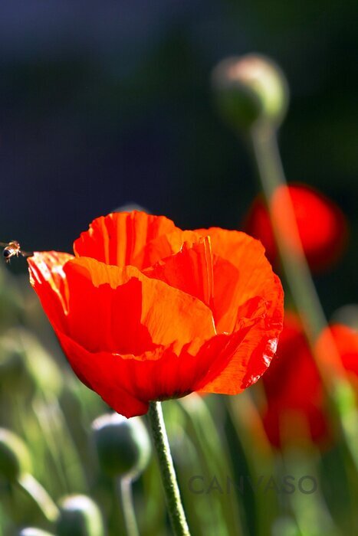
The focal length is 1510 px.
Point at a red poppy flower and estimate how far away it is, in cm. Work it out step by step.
Location: (159, 308)
Endpoints: (35, 289), (281, 324)
Size in pixels = sqrt((281 - 35)**2 + (324 - 289)**2) = 248 px
Actual size ~ 7.5 cm
Distance from the camera = focal length * actual size / size in pixels = 1510 * 7.5 / 248 = 45.7 cm
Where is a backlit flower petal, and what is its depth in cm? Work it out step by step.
Location: (119, 306)
Endpoints: (34, 282), (213, 334)
Size in pixels = sqrt((213 - 34)**2 + (334 - 282)**2) = 186 px
Actual size ~ 5.6 cm
Distance from the camera = focal length * actual size / size in pixels = 1510 * 5.6 / 186 = 45.5 cm
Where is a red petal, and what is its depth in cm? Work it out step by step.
Location: (146, 371)
Endpoints: (80, 377), (244, 371)
Size in pixels = sqrt((244 - 80)**2 + (377 - 371)**2) = 164 px
Actual size ~ 4.9 cm
Distance from the camera = focal length * actual size / size in pixels = 1510 * 4.9 / 164 = 45.1 cm
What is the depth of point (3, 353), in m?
0.665
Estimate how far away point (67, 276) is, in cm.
45.8
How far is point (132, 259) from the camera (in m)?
0.485
